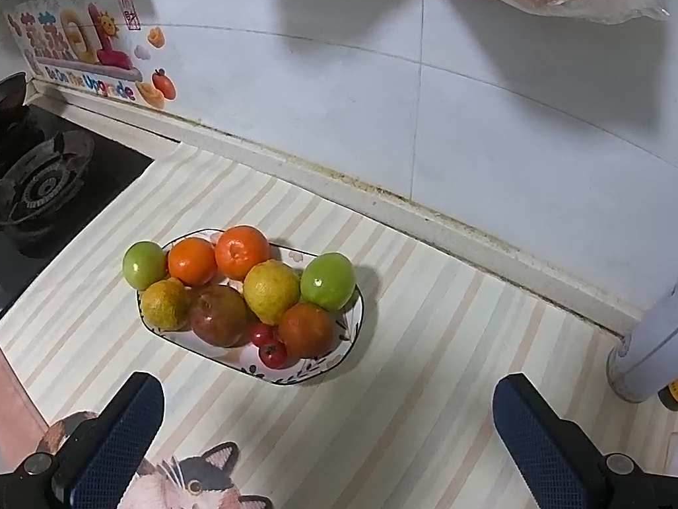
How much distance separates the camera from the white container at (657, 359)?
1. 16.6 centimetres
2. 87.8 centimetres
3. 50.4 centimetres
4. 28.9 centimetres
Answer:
4
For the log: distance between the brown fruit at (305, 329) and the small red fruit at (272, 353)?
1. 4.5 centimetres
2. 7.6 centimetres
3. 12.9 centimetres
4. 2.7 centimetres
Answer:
1
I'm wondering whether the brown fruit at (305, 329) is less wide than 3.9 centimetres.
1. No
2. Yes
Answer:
1
